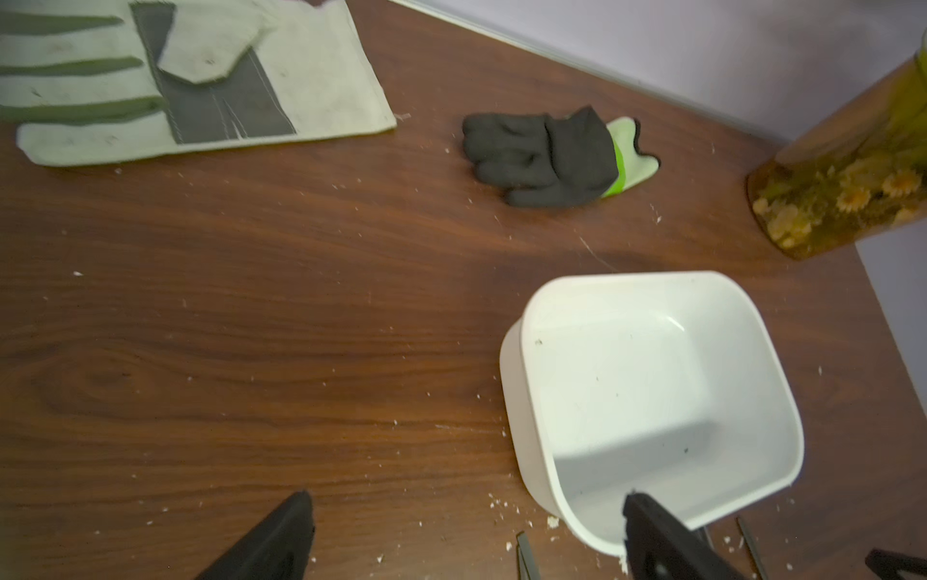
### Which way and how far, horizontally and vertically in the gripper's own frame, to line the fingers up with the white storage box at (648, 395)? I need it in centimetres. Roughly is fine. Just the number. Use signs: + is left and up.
[-17, -11]

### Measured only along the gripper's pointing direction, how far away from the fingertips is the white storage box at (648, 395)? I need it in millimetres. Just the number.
174

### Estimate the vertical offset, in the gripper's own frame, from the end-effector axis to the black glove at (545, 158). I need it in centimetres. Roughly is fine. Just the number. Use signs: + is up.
7

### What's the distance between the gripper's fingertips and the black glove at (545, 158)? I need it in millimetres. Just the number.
313

